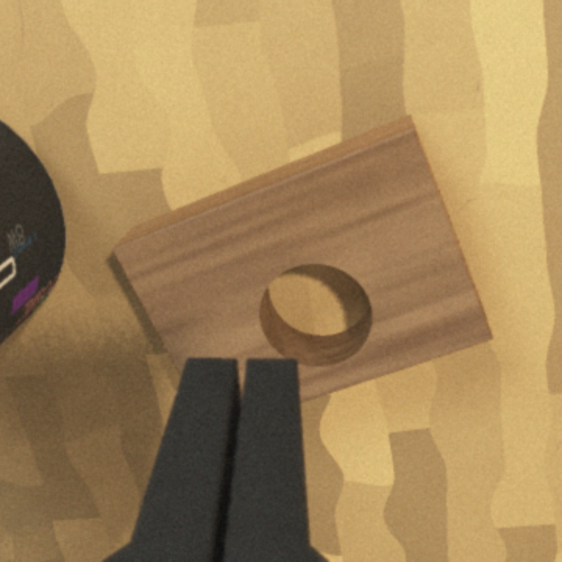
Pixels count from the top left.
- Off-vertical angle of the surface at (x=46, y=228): 0 degrees
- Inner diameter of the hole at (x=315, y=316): 28 mm
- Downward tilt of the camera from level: 67 degrees
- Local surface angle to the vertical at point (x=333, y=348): 0 degrees
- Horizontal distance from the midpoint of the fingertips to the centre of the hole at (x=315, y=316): 28 mm
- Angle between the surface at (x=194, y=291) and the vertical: 90 degrees
